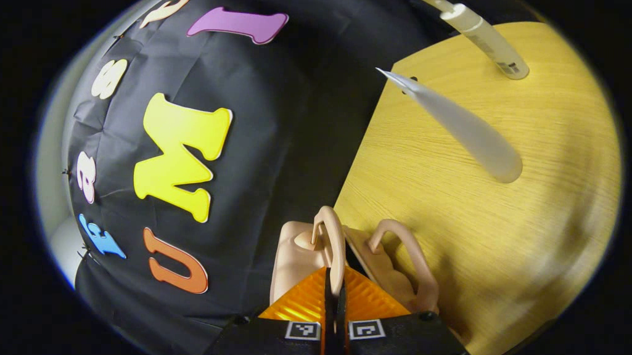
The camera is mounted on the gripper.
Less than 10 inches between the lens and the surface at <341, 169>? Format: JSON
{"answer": false}
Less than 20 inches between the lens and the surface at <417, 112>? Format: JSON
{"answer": true}
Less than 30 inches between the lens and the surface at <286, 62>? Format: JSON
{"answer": true}
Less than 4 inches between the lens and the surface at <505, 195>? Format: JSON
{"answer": false}
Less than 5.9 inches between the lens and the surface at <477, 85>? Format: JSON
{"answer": false}
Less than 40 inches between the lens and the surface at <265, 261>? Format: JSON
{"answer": true}
